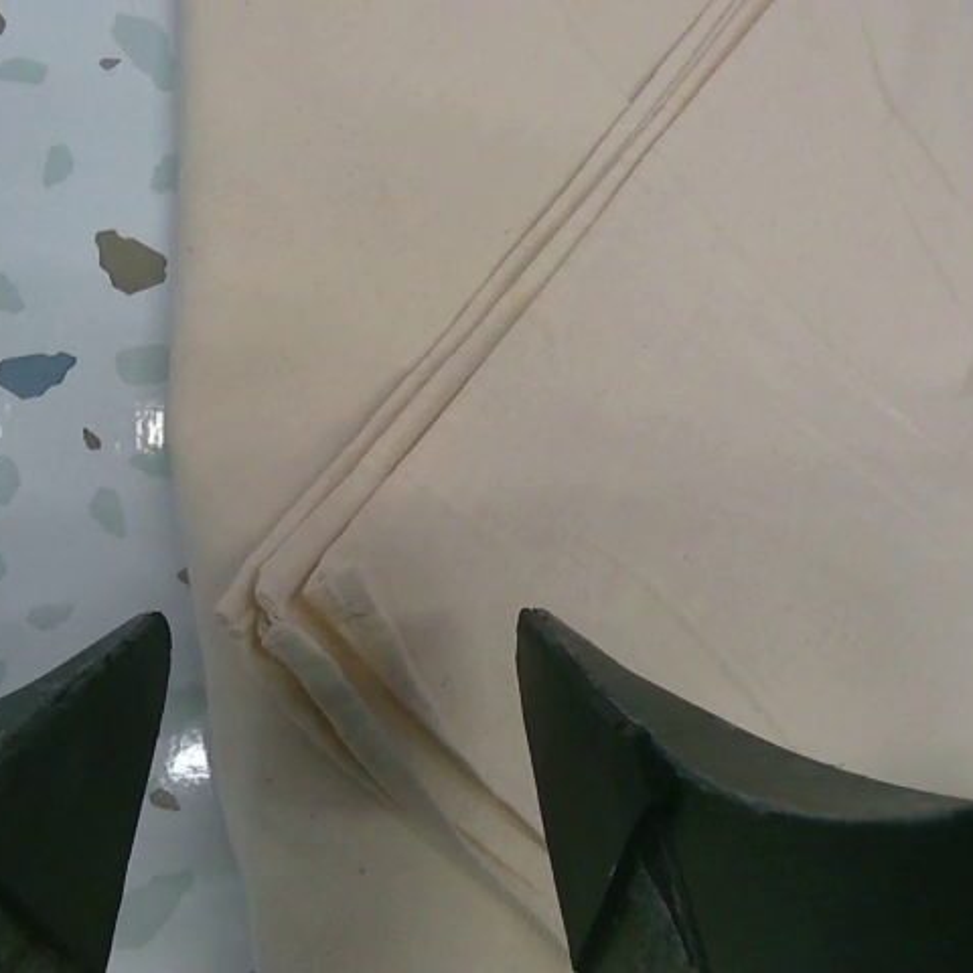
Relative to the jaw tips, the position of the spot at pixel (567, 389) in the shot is higher.
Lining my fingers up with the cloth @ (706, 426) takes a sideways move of 0.100 m right.
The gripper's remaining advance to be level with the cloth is 0.084 m.
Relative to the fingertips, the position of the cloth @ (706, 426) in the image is higher.
